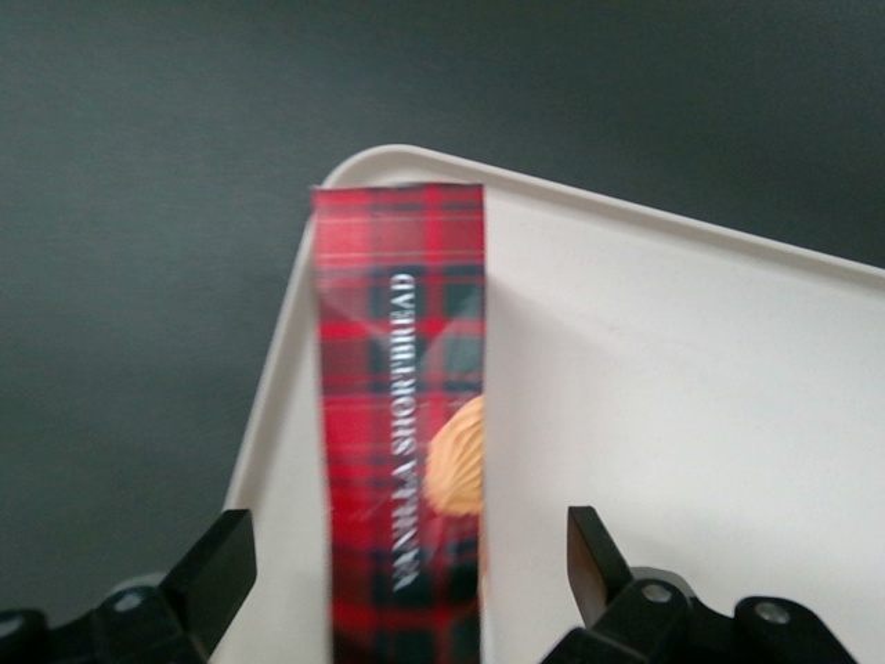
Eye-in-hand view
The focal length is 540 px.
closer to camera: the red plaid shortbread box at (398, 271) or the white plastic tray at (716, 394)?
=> the red plaid shortbread box
